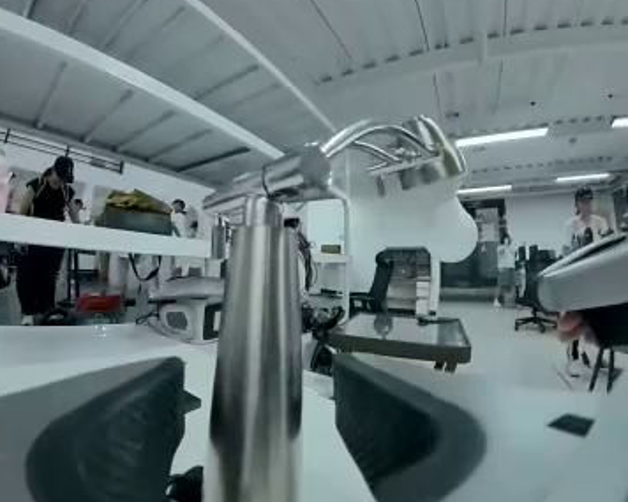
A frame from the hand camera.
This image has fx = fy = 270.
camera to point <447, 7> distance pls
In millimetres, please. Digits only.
1532
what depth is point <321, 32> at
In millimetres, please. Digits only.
1834
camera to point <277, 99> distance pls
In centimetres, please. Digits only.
125.3
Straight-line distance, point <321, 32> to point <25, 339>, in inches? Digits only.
106.7
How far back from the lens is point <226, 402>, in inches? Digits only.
2.6
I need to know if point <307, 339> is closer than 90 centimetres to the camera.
no
